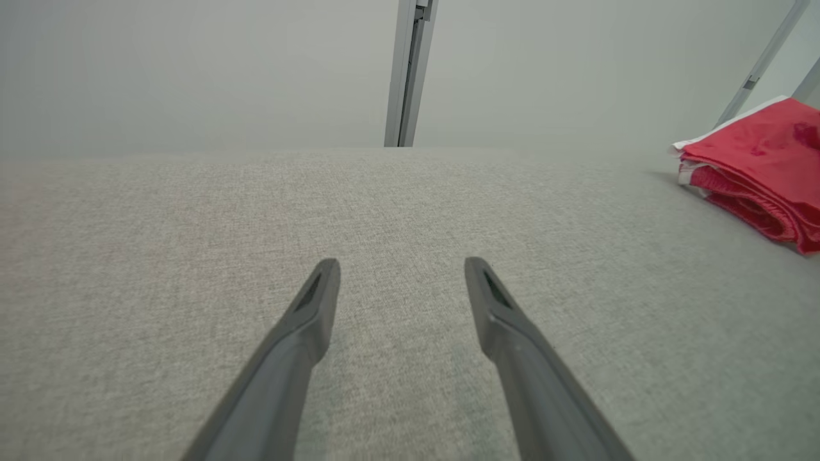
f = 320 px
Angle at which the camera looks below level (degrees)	35
